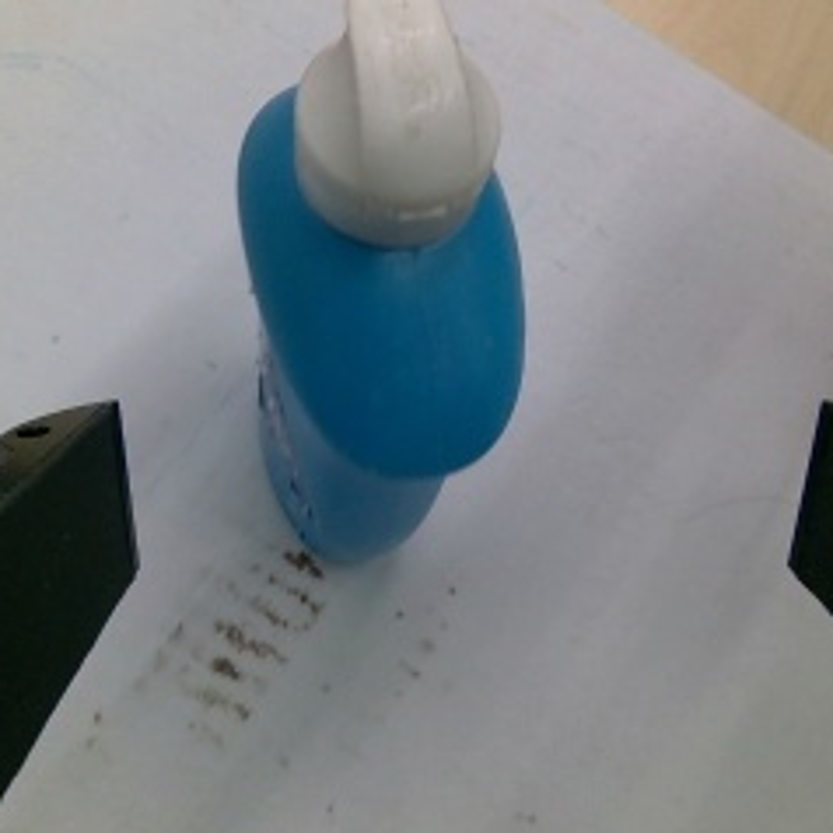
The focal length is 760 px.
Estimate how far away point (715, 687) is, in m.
0.287
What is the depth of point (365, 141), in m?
0.111
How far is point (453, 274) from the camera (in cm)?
13.1
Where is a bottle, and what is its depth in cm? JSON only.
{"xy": [376, 225], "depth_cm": 12.1}
